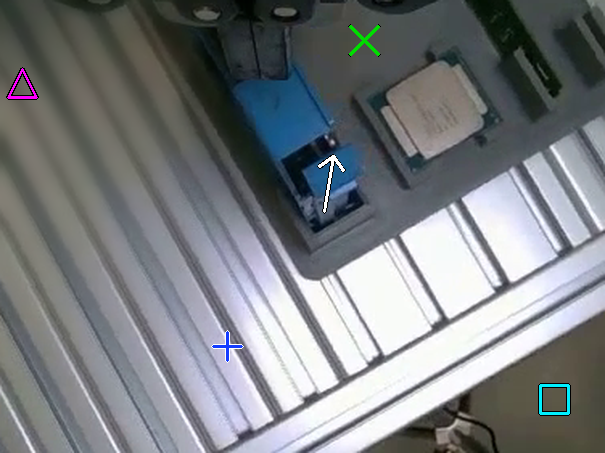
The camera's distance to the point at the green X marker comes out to 34.8 centimeters.
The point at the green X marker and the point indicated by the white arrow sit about 18.8 centimeters from each other.
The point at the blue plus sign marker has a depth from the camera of 33.7 centimeters.
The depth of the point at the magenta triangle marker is 35.3 centimeters.
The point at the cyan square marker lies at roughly 113.3 centimeters from the camera.
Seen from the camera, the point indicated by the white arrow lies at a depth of 18.0 centimeters.
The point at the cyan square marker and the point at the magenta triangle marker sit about 106.8 centimeters from each other.
